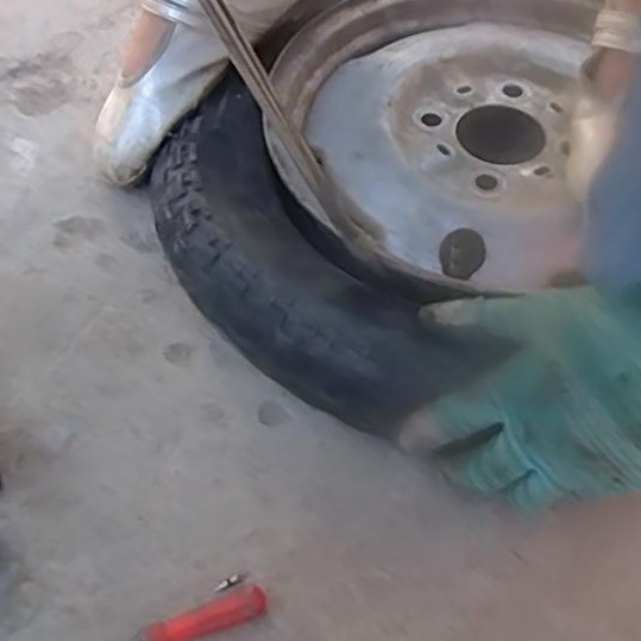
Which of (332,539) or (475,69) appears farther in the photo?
(475,69)

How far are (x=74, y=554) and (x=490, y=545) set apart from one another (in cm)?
22.3

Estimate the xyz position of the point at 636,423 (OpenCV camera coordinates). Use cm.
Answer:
(14.3, 4.7, 32.8)

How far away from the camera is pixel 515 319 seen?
36.6 cm

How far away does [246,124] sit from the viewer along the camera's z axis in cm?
51.5

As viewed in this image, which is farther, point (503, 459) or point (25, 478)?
point (25, 478)

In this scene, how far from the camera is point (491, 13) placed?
59.9cm

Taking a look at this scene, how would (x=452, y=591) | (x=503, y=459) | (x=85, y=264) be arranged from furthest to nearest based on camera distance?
(x=85, y=264) > (x=452, y=591) > (x=503, y=459)

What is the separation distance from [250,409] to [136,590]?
11.8cm

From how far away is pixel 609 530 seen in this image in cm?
39.4

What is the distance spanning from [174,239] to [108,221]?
0.359ft

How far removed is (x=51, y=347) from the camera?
47.4 cm

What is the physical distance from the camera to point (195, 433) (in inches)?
17.31

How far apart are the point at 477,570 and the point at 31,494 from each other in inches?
9.72

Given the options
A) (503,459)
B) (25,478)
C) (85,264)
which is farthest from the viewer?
(85,264)

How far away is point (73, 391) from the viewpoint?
0.455m

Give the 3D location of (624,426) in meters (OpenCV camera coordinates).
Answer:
(0.136, 0.047, 0.327)

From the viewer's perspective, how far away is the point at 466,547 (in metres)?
0.398

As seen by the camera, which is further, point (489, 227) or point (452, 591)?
point (489, 227)

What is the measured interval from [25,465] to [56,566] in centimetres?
6.4

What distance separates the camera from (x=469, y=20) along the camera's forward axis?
23.45 inches

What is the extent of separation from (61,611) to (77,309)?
0.193m

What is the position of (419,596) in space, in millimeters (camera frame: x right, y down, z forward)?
(51, 142, 381)
